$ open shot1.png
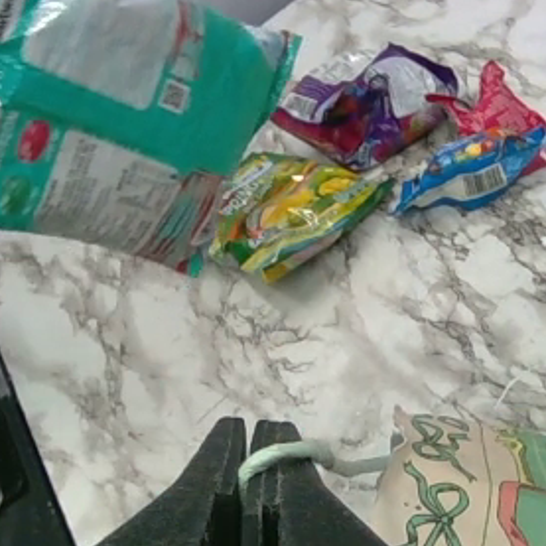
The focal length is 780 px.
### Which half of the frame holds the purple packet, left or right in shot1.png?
Right.

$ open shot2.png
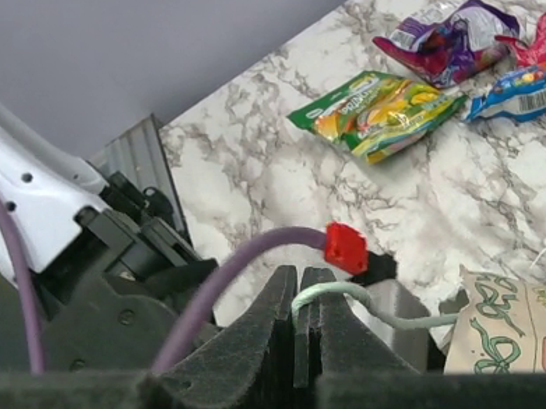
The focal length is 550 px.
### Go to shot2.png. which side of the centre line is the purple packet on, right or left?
Right.

